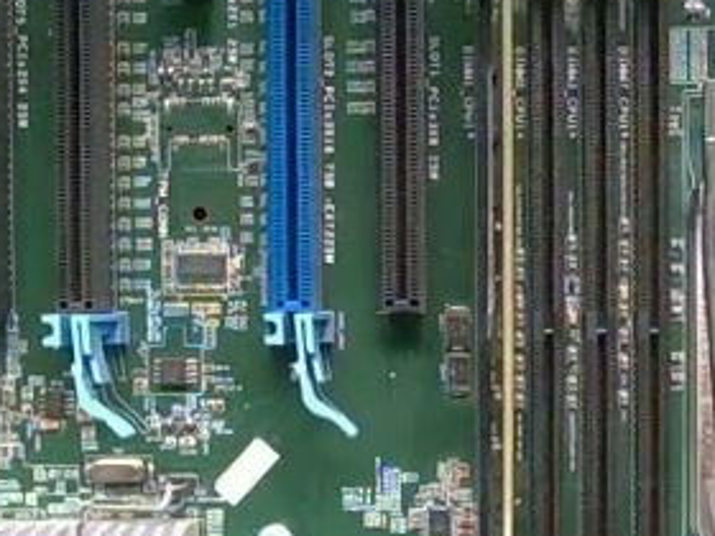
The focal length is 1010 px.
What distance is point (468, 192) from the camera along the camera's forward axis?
7.80 inches

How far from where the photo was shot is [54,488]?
0.203 meters

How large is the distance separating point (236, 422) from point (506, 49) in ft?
0.290

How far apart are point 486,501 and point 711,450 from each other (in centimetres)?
4.5

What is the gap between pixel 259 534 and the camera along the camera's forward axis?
197mm

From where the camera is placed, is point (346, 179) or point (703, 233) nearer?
point (703, 233)

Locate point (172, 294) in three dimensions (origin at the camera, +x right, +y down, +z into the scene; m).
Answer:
(-0.036, 0.006, 0.203)

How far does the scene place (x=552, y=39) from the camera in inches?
7.70

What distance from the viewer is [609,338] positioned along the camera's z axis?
0.191 meters

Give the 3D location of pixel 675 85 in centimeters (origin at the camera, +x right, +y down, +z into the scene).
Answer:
(6.3, -3.6, 19.5)

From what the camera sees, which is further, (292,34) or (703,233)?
(292,34)

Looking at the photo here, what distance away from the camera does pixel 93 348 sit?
0.189m

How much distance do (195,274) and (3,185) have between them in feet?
0.134

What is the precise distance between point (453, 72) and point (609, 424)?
0.075 metres

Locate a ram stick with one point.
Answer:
(509, 276)

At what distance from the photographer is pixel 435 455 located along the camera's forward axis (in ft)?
0.642

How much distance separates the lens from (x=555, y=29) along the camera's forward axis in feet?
0.641
